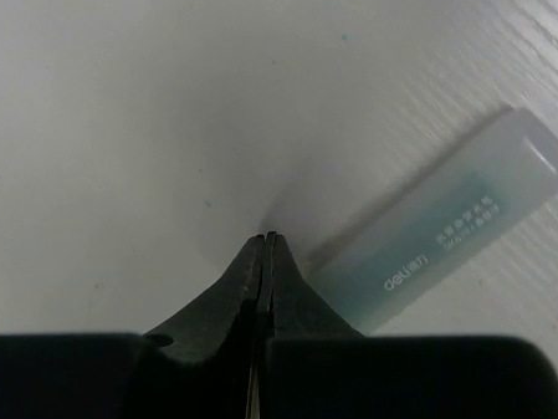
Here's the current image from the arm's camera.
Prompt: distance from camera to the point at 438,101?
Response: 5.0 in

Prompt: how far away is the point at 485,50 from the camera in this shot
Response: 4.8 in

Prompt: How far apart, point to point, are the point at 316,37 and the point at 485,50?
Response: 1.7 in

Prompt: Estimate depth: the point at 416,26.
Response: 4.9 in

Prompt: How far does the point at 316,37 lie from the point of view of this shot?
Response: 5.2 in

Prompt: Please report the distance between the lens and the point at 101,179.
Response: 6.2 in

